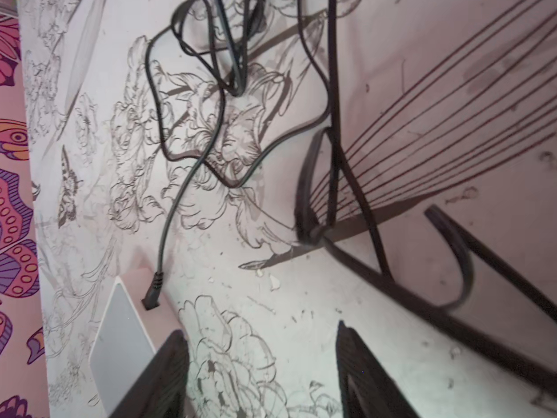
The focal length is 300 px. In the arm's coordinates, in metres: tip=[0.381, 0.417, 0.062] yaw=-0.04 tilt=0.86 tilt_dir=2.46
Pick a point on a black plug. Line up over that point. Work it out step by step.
Black plug: pixel (154, 291)
Where the gripper would land: (329, 303)
Offset right in the picture ≈ -0.113 m
Offset up in the picture ≈ -0.018 m (as if seen from straight overhead; perspective puts the point's pixel above the landing spot)
Picture right, in the arm's axes = (cos(yaw), sin(yaw)) = (cos(-0.04), sin(-0.04)) = (0.999, -0.040)
Picture up, in the arm's axes = (-sin(yaw), cos(yaw)) = (0.040, 0.999)
Move = offset right × picture right + offset up × picture up = -0.113 × (0.999, -0.040) + (-0.018) × (0.040, 0.999) = (-0.114, -0.013) m
Goal = tip + move = (0.381, 0.417) + (-0.114, -0.013) = (0.267, 0.404) m
Distance to move = √((-0.114)² + (-0.013)²) = 0.115 m
Lined up before the move (within 0.02 m)? 0.115 ≥ 0.02, so no
